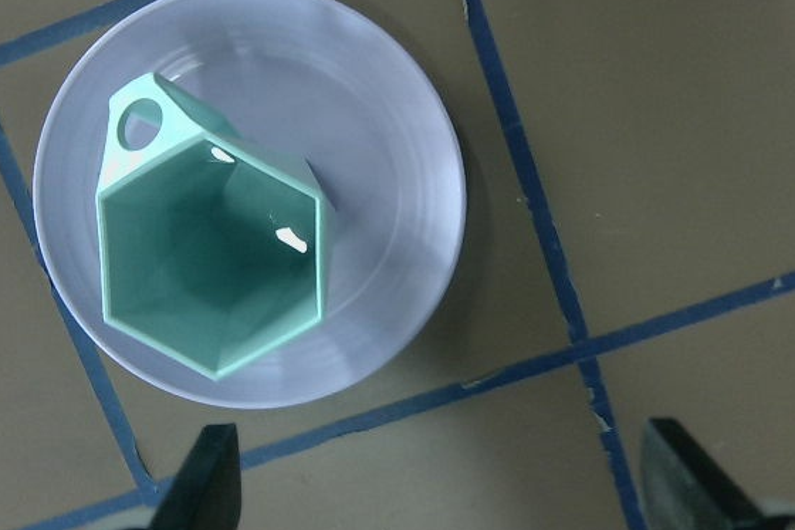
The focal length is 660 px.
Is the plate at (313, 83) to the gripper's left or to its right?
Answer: left
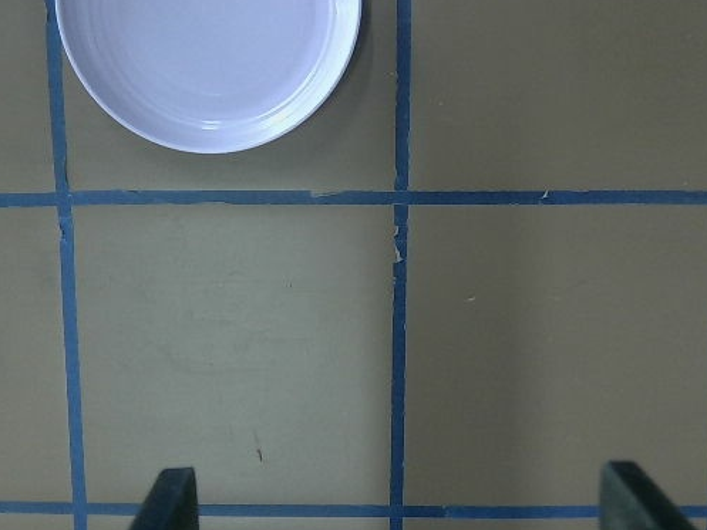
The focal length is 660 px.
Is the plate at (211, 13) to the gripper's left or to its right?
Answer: left
